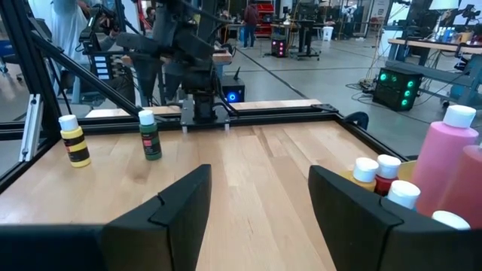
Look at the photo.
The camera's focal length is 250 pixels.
The TCP must translate sideways to align with the green paint bottle, by 18.8 centimetres left.
From the end effector fingertips to the white cap at (x=459, y=117) it is 33.3 centimetres.
Along the gripper's pointing direction, the green paint bottle lies ahead of the fingertips by 34.9 centimetres.
